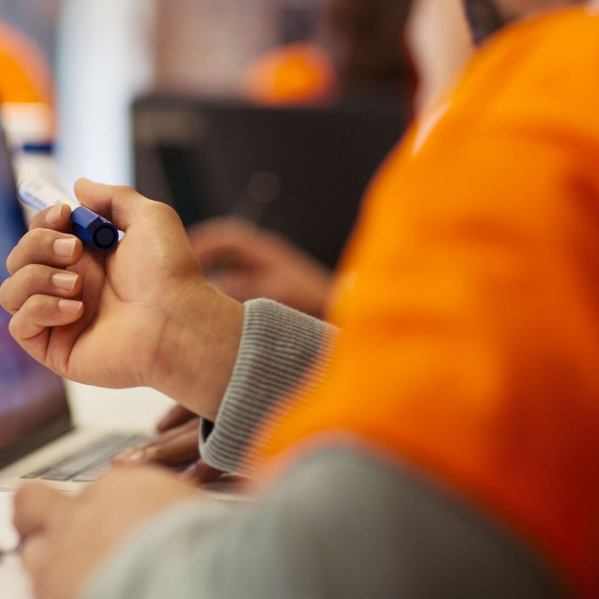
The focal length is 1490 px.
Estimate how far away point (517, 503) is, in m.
0.523
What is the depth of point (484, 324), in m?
0.530
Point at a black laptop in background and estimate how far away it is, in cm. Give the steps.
Position in the image: (266, 163)
Opposite edges: (135, 151), (375, 170)
Apparent span = √((375 − 135)² + (170 − 151)²) = 241 px
Actual span ≈ 22.6 cm
Distance = focal length × actual span / apparent span = 1490 × 22.6 / 241 = 139.7 cm
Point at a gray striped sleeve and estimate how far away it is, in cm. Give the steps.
Position in the image: (264, 379)
Opposite edges: (213, 465), (304, 313)
Apparent span = √((304 − 213)² + (465 − 313)²) = 177 px
Actual span ≈ 9.0 cm
Distance = focal length × actual span / apparent span = 1490 × 9.0 / 177 = 75.8 cm
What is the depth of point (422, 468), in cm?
52.5
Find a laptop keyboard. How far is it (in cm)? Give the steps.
Position in the image: (89, 458)
Opposite edges: (24, 477), (147, 435)
Apparent span = √((147 − 24)² + (477 − 435)²) = 130 px
Actual span ≈ 7.6 cm
Distance = focal length × actual span / apparent span = 1490 × 7.6 / 130 = 87.1 cm
